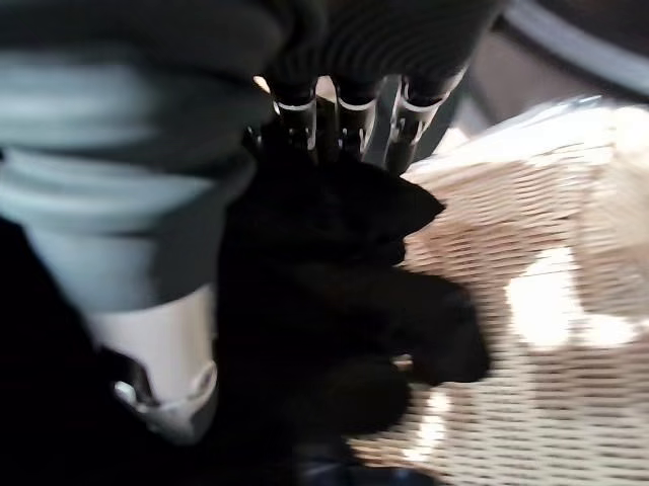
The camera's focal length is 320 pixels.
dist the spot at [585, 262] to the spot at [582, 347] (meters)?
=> Approx. 0.060 meters
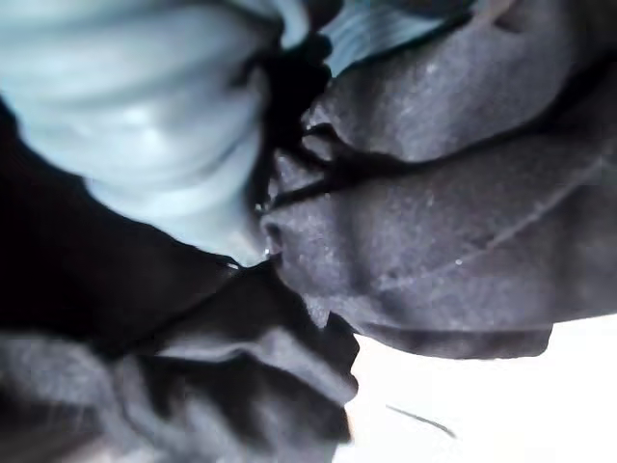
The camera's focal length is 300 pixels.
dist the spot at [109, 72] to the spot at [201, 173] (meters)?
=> Approx. 0.026 meters
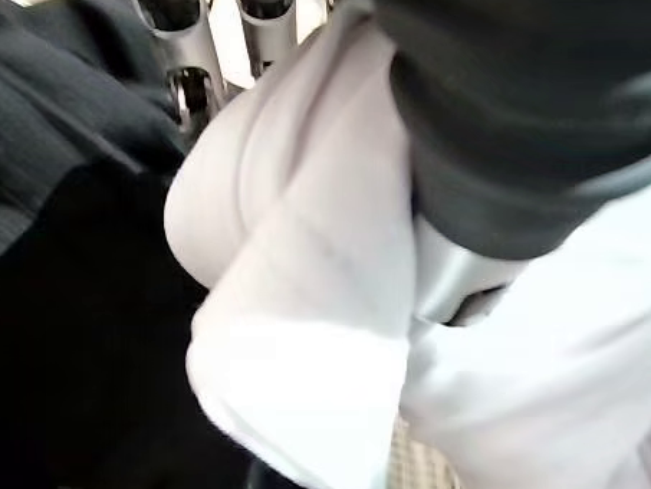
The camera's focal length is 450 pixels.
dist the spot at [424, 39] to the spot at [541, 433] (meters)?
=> Approx. 0.109 meters
